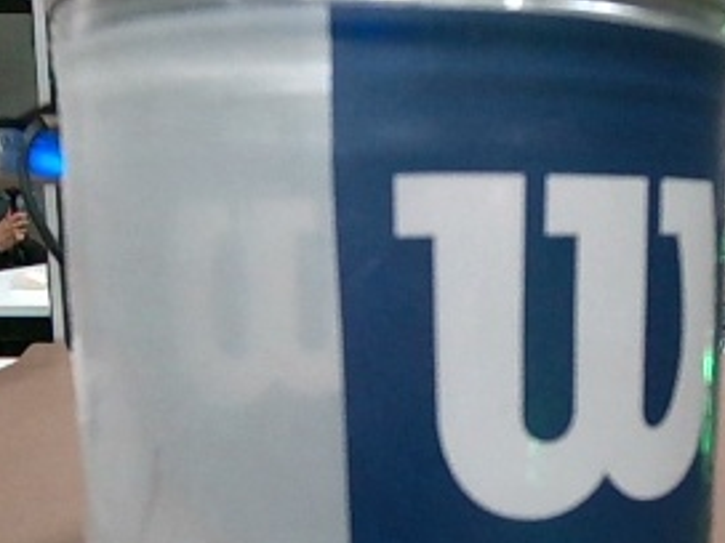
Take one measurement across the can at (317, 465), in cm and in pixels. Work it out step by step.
Physical size ≈ 6.2 cm
Edges: (86, 465), (710, 465)
Size in the image = 710 - 86 = 624 px
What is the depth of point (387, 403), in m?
0.088
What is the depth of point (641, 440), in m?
0.097
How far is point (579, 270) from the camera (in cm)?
9.0
